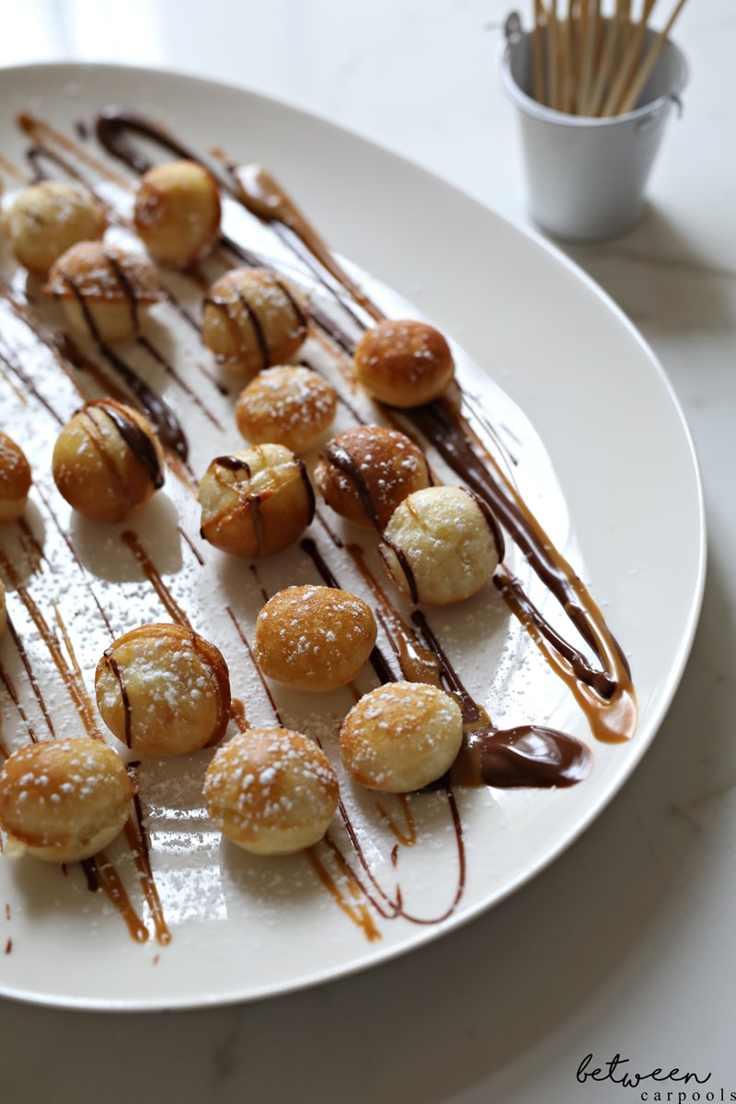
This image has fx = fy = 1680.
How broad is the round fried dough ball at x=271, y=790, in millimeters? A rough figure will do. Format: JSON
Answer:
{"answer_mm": 40}
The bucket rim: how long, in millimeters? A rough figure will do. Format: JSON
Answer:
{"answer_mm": 66}
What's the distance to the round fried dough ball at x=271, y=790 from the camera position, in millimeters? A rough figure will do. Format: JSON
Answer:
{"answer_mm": 504}
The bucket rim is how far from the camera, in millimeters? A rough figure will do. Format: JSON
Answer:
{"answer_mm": 644}
